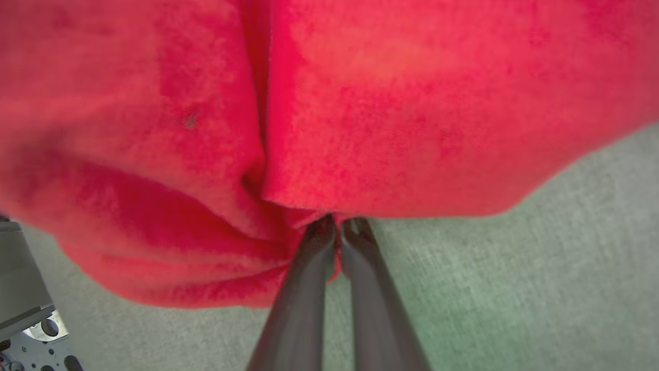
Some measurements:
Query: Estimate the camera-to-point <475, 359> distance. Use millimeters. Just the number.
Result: 83
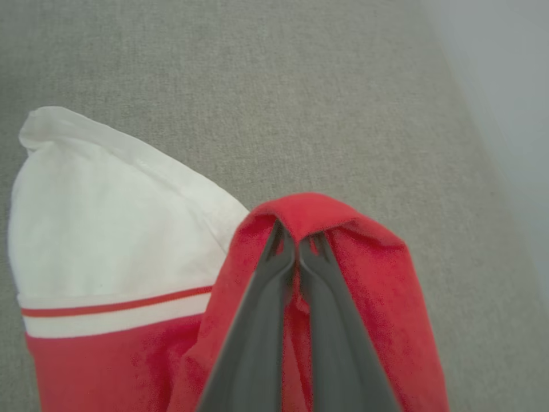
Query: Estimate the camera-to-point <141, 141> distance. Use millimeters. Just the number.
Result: 181
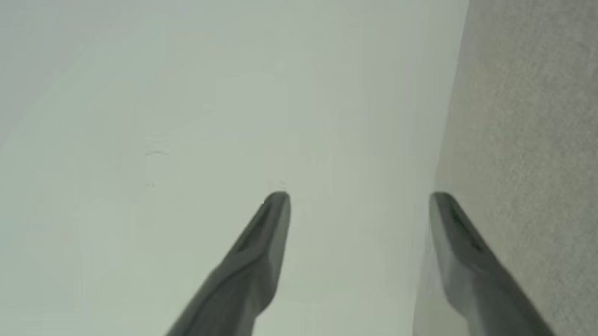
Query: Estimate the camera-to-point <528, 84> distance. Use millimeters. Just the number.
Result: 206
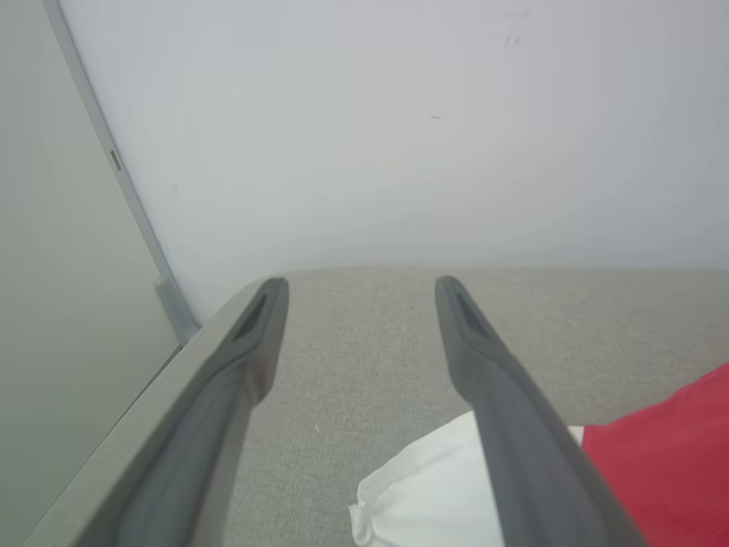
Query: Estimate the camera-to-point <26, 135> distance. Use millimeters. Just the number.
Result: 562
